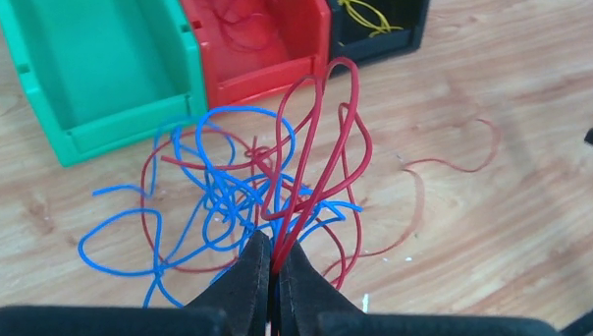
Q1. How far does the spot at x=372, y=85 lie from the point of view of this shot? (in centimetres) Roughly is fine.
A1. 46

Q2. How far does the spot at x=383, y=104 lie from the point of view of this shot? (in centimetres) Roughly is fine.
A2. 46

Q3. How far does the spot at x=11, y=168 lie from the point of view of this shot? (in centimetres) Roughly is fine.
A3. 32

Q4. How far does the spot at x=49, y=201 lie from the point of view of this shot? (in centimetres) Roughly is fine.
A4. 32

